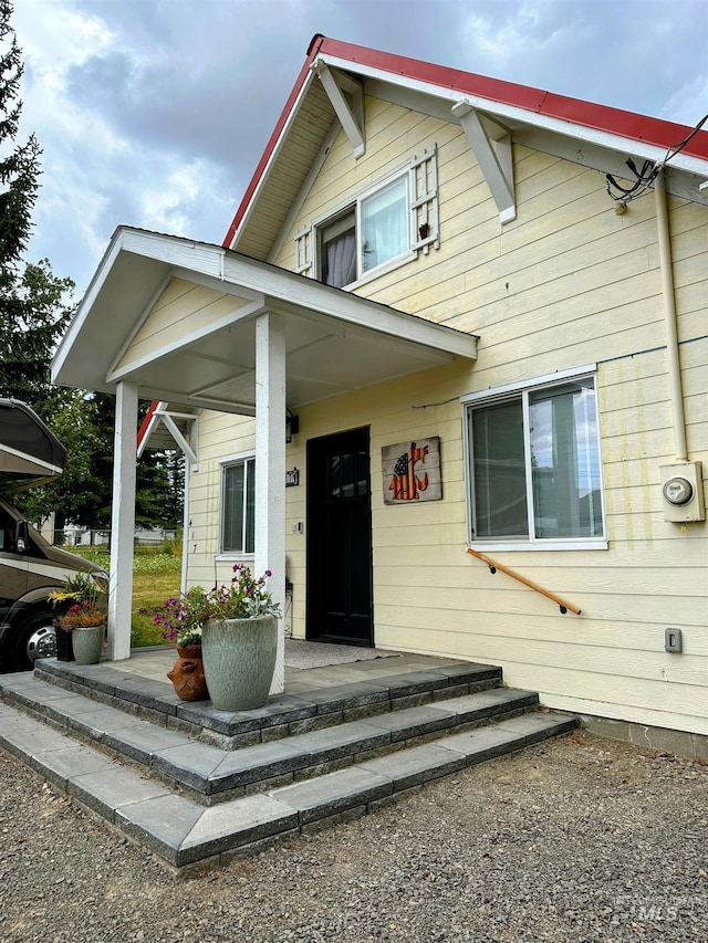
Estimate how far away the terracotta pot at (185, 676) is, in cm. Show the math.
Opposite edges: (181, 645), (190, 701)
Actual span ≈ 36.1 cm
Apparent span = sqrt((190 - 181)^2 + (701 - 645)^2) = 57 px
Focal length ≈ 630 px
Depth = focal length * actual span / apparent span = 630 * 36.1 / 57 = 399.0 cm
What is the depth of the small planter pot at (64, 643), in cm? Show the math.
Opposite edges: (60, 625), (61, 661)
Actual span ≈ 32.5 cm
Apparent span = sqrt((61 - 60)^2 + (661 - 625)^2) = 36 px
Depth = focal length * actual span / apparent span = 630 * 32.5 / 36 = 568.8 cm
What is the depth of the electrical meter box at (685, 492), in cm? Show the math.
Opposite edges: (682, 461), (682, 523)
Actual span ≈ 39.1 cm
Apparent span = 523 - 461 = 62 px
Depth = focal length * actual span / apparent span = 630 * 39.1 / 62 = 397.3 cm
